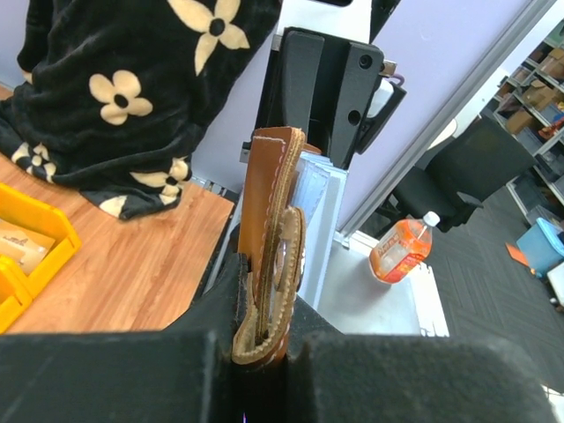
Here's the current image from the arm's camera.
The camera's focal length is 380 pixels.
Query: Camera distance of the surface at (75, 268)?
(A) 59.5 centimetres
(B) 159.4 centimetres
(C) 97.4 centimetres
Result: A
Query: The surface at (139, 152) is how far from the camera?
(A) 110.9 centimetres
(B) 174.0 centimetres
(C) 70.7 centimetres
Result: C
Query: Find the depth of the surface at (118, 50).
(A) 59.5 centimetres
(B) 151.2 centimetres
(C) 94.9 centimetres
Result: A
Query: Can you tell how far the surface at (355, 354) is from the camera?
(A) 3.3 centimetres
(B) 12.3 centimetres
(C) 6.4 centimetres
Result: A
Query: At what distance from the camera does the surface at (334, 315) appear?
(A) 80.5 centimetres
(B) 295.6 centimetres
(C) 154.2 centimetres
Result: A
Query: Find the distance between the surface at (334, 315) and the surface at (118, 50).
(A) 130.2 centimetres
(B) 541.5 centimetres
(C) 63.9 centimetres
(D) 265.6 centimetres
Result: C
